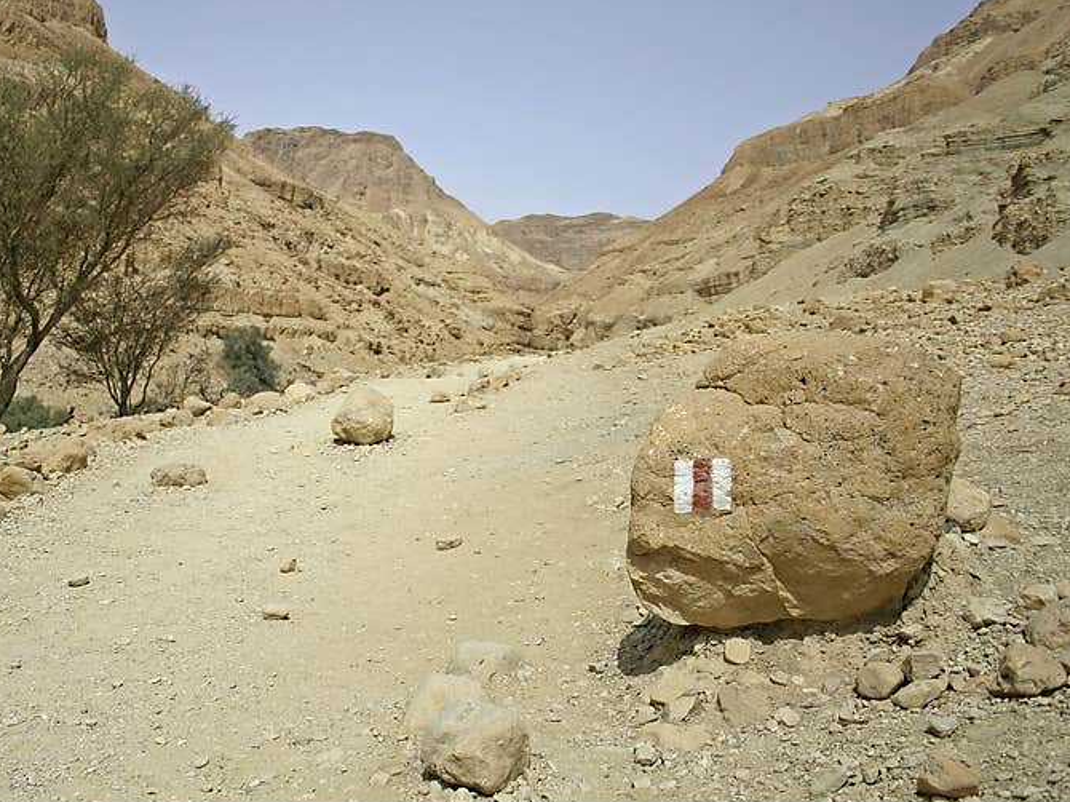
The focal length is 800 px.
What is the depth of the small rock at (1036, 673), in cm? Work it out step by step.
Endpoints: (996, 671), (1067, 671)
True span ≈ 24.9 cm
Span in pixels = 1067 - 996 = 71 px
Distance = focal length * true span / span in pixels = 800 * 24.9 / 71 = 280.6 cm
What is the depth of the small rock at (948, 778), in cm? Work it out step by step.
Endpoints: (916, 778), (980, 778)
True span ≈ 20.4 cm
Span in pixels = 980 - 916 = 64 px
Distance = focal length * true span / span in pixels = 800 * 20.4 / 64 = 255.0 cm
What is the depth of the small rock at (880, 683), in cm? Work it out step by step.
Endpoints: (854, 680), (906, 680)
True span ≈ 20.6 cm
Span in pixels = 906 - 854 = 52 px
Distance = focal length * true span / span in pixels = 800 * 20.6 / 52 = 316.9 cm
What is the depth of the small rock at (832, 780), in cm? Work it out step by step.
Endpoints: (809, 781), (848, 781)
True span ≈ 13.7 cm
Span in pixels = 848 - 809 = 39 px
Distance = focal length * true span / span in pixels = 800 * 13.7 / 39 = 281.0 cm
